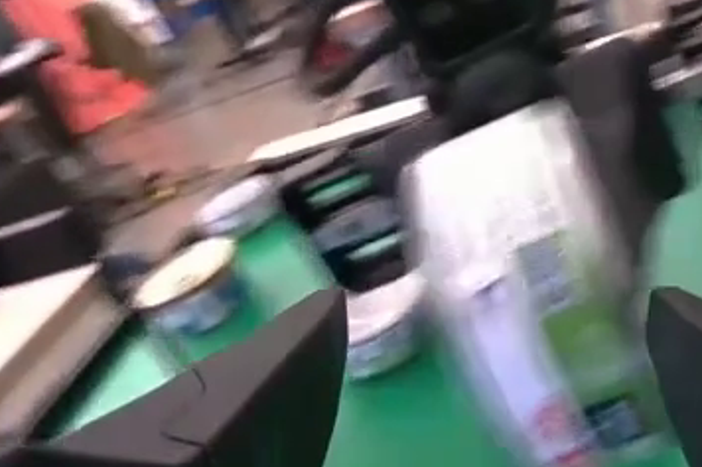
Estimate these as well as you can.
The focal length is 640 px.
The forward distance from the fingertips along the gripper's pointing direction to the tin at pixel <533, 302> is 0.3 inches.
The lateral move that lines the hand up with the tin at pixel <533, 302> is 0.2 inches right.
